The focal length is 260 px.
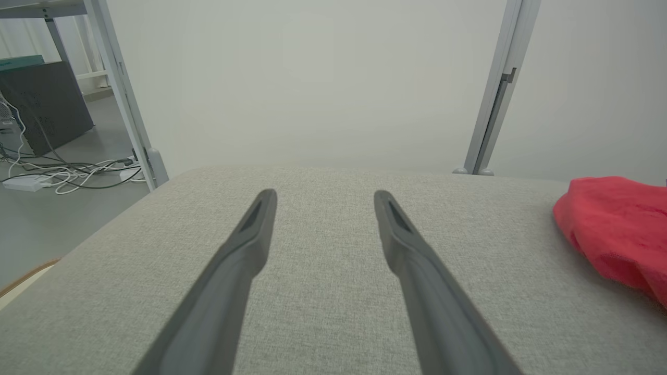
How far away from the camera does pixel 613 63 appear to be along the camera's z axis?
1.750 feet

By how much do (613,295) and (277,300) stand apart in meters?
0.290

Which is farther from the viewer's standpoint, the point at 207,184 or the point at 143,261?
the point at 207,184

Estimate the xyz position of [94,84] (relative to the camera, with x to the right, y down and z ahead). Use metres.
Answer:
(-2.435, -0.997, 2.467)

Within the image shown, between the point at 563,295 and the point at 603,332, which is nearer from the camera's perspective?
the point at 603,332

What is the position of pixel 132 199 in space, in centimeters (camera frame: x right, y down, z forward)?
(-81.1, 7.2, 100.3)

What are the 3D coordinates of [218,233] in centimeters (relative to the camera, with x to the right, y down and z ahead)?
(-13.1, 5.9, 28.9)

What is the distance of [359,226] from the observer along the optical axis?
0.293 meters

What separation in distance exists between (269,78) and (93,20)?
1.673ft

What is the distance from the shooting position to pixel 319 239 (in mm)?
275

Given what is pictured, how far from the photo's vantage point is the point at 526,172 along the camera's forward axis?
2.262 feet

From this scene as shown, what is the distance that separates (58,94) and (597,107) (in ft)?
7.710

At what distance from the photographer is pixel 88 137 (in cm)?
154.1

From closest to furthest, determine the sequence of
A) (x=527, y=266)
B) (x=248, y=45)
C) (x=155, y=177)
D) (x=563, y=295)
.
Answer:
1. (x=563, y=295)
2. (x=527, y=266)
3. (x=248, y=45)
4. (x=155, y=177)

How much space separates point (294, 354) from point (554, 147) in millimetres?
792

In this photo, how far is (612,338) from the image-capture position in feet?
0.582

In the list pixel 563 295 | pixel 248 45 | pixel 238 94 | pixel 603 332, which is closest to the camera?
pixel 603 332

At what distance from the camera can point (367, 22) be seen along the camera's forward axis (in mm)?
569

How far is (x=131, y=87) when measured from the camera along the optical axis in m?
0.731

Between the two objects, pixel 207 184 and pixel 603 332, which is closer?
pixel 603 332

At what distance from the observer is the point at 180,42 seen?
2.123 feet

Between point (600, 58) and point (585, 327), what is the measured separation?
2.161 feet

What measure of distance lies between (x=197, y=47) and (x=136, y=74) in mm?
225
